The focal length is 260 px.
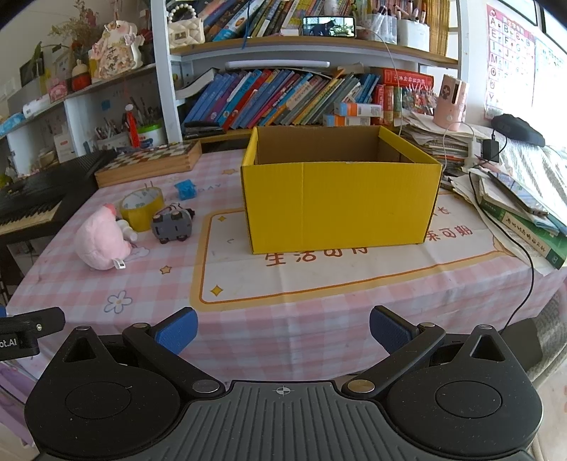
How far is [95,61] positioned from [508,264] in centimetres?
113.8

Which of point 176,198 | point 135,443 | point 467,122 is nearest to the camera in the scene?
point 135,443

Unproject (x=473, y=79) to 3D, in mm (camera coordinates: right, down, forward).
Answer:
(939, -821, 868)

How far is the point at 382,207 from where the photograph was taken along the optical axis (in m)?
0.302

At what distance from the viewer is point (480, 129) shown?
0.906 m

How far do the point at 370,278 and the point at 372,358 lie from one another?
4.69 inches

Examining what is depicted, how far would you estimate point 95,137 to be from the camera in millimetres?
773

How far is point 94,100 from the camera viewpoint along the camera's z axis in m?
0.743

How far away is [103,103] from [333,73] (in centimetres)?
92.5

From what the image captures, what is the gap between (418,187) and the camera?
0.942ft

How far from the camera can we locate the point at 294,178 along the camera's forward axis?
0.279 meters

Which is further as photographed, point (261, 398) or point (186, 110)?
point (186, 110)

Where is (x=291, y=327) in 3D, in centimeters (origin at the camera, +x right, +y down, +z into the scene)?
(0.7, 8.5, 26.6)

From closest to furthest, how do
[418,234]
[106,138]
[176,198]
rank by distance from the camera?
[418,234], [176,198], [106,138]

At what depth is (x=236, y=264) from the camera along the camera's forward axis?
0.325 meters

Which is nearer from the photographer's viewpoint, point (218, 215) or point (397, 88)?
point (218, 215)

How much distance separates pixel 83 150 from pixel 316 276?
97.6cm

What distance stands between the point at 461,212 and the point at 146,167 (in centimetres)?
70.9

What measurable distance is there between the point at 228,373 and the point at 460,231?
0.404m

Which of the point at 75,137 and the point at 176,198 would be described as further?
the point at 75,137

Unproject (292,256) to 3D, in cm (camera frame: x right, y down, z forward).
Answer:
(1.0, 1.5, 33.2)

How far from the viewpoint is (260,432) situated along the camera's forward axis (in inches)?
1.63

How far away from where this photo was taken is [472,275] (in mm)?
285
